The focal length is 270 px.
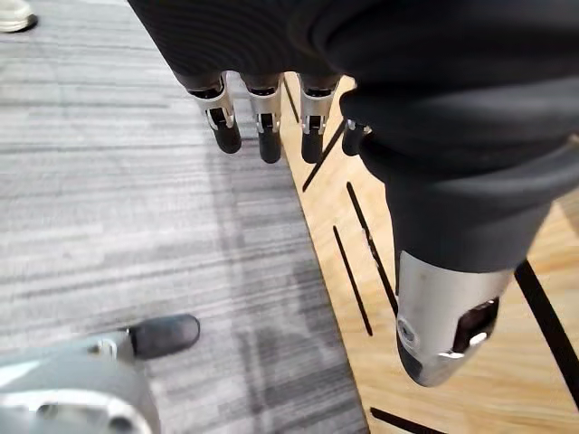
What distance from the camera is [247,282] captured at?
0.617 m

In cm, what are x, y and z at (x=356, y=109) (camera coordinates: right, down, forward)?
(1.4, -2.7, 6.4)

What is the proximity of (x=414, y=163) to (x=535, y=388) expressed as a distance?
0.802 ft

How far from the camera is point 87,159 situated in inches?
25.38

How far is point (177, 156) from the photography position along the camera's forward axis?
706 mm

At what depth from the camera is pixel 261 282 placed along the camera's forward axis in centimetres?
62.4

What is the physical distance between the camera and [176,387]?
50.7 cm

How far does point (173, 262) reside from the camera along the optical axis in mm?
593

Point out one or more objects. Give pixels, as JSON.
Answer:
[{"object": "stand", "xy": [452, 407]}]

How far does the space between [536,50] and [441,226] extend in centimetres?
3.5

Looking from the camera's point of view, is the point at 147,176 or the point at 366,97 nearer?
the point at 366,97

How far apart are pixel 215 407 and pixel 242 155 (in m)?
0.585

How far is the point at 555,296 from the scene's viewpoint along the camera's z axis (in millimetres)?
179

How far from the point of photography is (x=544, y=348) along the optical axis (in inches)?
7.47

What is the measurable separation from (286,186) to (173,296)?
0.385 m

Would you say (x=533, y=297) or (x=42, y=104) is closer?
(x=533, y=297)

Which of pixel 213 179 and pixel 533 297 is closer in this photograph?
pixel 533 297

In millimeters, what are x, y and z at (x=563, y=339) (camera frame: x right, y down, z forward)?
(177, 76, 178)
